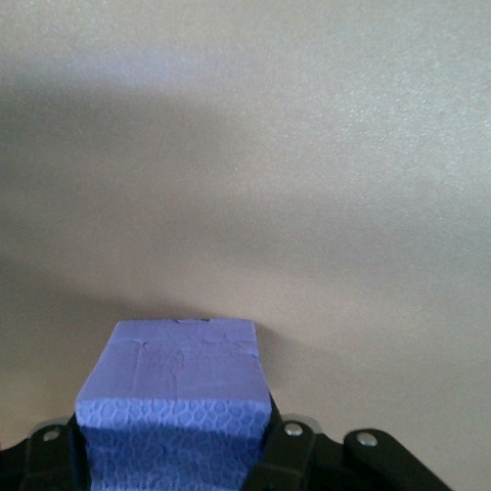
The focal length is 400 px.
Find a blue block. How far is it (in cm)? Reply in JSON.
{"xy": [175, 406], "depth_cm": 11.0}
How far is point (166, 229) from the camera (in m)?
0.158
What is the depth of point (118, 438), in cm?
11.2
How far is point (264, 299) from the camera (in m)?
0.165
